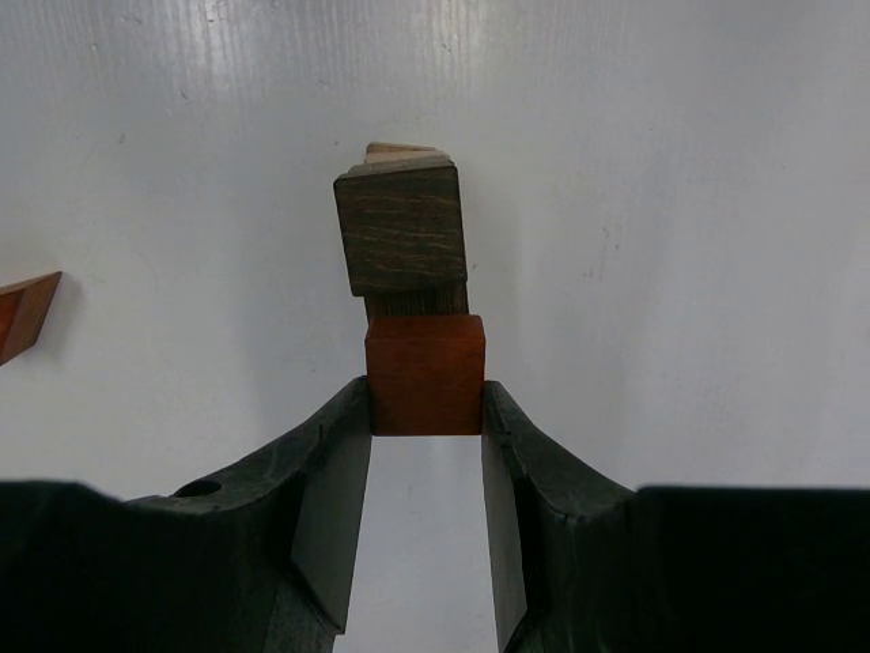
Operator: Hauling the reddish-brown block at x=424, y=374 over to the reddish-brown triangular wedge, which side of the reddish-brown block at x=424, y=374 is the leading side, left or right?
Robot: left
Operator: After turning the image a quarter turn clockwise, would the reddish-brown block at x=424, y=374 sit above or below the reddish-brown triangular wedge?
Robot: below
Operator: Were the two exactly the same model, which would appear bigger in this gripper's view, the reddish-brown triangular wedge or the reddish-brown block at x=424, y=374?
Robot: the reddish-brown block
